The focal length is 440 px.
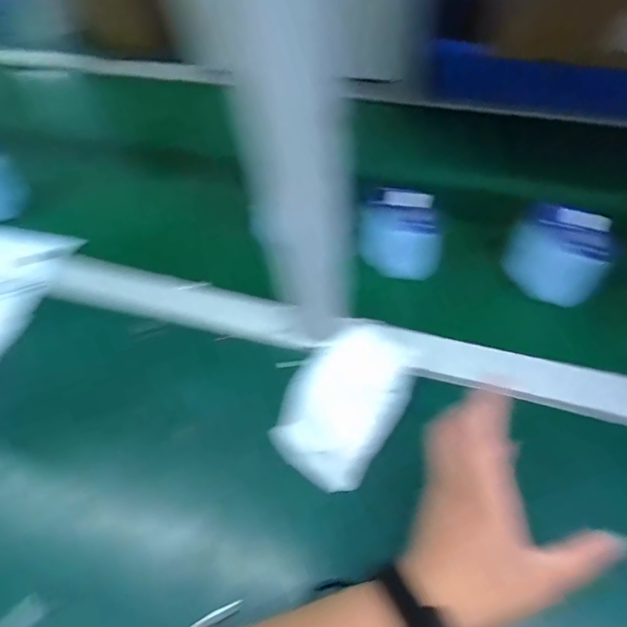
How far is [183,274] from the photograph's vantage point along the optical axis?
529mm

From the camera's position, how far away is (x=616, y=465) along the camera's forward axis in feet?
1.264

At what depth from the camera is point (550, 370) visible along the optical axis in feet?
1.333

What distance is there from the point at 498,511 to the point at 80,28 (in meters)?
1.099

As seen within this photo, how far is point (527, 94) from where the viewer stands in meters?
0.654

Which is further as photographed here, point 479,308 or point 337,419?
point 479,308

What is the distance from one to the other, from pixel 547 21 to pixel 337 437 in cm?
60.5

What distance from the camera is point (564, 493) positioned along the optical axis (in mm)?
417

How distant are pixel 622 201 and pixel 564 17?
24.5 cm

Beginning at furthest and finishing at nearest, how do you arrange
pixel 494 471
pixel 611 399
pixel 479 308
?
pixel 479 308
pixel 611 399
pixel 494 471

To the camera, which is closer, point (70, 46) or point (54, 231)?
point (54, 231)

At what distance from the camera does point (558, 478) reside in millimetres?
421

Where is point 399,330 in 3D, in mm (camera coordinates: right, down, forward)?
(85, 17, 428)

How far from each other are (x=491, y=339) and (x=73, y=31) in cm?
98.9

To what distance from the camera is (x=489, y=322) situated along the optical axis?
0.584 metres

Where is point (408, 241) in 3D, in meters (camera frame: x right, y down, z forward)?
(0.096, -0.073, 0.442)

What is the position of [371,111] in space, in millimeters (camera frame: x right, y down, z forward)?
(109, -383, 825)

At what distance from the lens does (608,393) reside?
390 mm

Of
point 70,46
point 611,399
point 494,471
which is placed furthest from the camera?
point 70,46

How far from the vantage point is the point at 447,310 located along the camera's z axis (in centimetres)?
61.5

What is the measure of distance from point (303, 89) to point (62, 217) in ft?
1.434

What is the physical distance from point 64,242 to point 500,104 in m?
0.666
